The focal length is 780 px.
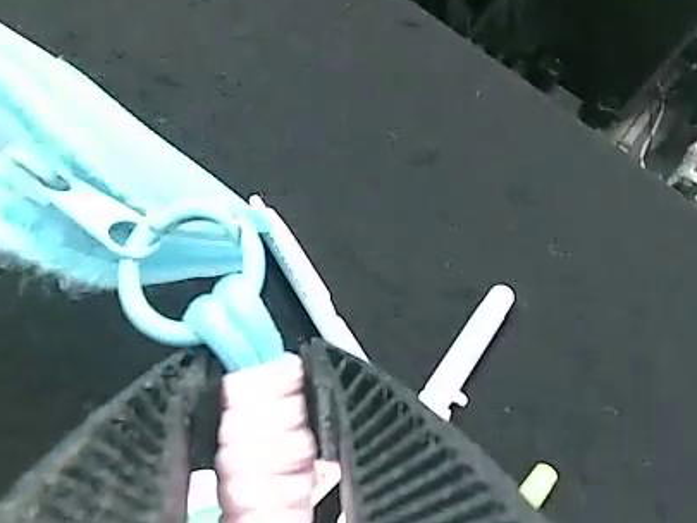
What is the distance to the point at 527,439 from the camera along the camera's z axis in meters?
0.322

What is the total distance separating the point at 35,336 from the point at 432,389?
152mm

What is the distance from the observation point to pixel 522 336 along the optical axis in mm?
346

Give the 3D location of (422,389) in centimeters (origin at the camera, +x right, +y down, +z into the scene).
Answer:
(2.9, 5.1, 31.5)

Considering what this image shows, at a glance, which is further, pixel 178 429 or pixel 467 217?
pixel 467 217

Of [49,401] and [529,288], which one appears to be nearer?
[49,401]

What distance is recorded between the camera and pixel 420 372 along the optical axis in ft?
1.045

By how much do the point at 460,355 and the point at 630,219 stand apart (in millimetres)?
140

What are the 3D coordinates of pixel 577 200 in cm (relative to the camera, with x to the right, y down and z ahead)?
(11.6, -3.1, 40.2)

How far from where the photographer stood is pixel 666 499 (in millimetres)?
331

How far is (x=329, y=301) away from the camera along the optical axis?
313 mm

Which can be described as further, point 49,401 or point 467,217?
point 467,217

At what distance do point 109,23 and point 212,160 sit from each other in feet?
0.283

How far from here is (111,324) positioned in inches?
11.11

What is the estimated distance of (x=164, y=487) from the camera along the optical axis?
95mm

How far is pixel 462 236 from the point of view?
363 millimetres

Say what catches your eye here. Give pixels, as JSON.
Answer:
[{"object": "slider", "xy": [80, 215]}]

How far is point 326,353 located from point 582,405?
237 mm
